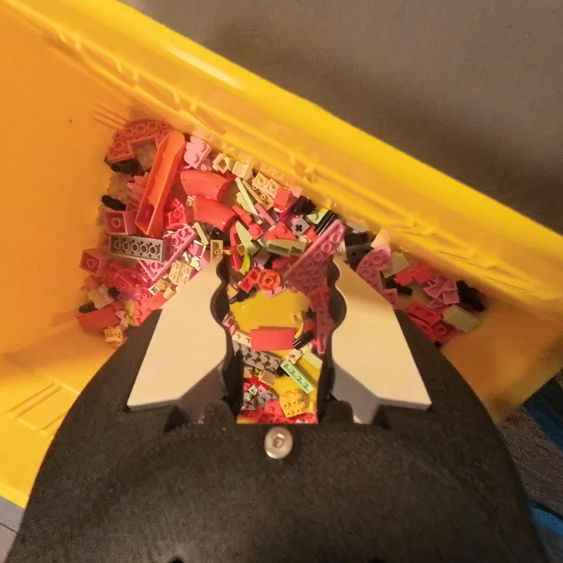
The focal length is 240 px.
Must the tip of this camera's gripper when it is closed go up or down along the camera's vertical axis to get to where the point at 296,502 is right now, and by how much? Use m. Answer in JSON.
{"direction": "down", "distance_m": 0.055}

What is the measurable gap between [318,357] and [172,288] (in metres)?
0.120

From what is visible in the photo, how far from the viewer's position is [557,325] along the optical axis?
0.349ft

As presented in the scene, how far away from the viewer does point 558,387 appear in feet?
2.680

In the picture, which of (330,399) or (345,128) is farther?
(330,399)

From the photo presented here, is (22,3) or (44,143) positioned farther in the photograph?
(44,143)

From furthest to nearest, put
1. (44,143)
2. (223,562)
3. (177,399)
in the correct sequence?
1. (44,143)
2. (177,399)
3. (223,562)

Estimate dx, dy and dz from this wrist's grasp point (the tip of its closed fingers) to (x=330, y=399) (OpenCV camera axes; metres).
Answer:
(0.035, 0.099, 0.016)

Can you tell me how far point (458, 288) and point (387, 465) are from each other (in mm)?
136

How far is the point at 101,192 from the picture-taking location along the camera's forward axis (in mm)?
168

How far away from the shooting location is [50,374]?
0.557 feet

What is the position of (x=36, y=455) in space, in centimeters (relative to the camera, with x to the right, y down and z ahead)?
(-13.8, 9.8, 13.4)

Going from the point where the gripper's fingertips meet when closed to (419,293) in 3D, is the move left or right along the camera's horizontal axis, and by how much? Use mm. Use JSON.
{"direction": "right", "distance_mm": 92}

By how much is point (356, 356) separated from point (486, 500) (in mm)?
37

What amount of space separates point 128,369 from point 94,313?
171mm

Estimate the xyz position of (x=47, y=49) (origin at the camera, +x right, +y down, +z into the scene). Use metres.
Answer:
(-0.108, -0.107, 0.109)

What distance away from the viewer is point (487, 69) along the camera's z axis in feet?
0.413

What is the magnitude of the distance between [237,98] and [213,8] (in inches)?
5.45

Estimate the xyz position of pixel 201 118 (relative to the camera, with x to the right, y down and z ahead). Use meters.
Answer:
(-0.031, -0.064, 0.093)

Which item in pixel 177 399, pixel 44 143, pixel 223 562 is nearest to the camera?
pixel 223 562

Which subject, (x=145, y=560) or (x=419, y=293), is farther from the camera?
(x=419, y=293)

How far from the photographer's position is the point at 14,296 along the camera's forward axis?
15.2cm

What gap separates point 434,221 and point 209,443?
0.084m

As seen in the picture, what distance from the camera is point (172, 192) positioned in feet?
0.536

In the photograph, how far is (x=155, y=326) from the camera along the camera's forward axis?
0.084 metres

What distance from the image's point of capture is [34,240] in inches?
5.79

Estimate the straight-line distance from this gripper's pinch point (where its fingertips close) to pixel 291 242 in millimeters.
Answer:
12
